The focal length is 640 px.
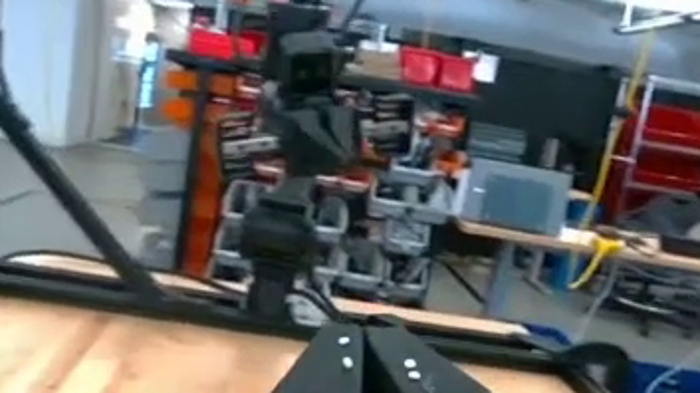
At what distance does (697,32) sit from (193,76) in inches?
164.13

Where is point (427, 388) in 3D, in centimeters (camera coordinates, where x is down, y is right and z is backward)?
(2.3, 0.9, -7.7)

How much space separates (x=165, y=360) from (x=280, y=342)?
0.147 m

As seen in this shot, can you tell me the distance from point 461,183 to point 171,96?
1228 millimetres

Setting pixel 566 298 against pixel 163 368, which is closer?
pixel 163 368

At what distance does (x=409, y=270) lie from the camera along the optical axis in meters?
2.318

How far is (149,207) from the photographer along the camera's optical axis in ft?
8.881

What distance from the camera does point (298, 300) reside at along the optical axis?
78.7 cm

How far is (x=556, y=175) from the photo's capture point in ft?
7.623

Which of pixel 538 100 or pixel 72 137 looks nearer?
pixel 538 100

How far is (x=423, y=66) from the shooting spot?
7.515 ft

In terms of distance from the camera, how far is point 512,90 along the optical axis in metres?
4.149

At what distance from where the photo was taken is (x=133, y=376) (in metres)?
0.575

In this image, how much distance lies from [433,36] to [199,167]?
293.7 cm

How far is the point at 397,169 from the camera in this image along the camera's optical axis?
226.5cm

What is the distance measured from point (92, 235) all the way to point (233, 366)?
226 millimetres

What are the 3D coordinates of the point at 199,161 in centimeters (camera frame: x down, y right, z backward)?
(-13.0, -57.5, -239.9)

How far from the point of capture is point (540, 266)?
394.0 cm

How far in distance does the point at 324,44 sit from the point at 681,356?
11.441ft

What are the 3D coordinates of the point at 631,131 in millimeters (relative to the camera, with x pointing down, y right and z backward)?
(-383, 1687, -4044)

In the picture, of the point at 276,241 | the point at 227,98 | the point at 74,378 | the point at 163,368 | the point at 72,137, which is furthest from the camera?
the point at 72,137

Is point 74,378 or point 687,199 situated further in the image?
point 687,199

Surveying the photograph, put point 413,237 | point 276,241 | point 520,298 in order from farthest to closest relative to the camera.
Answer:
point 520,298 → point 413,237 → point 276,241
